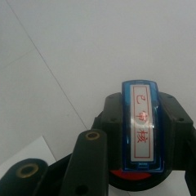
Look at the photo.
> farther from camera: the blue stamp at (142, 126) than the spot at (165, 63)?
No
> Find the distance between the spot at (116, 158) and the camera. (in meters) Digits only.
0.076
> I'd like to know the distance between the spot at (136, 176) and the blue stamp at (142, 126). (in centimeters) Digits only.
4.6
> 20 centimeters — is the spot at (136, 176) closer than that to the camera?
Yes
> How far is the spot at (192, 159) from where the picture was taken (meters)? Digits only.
0.066
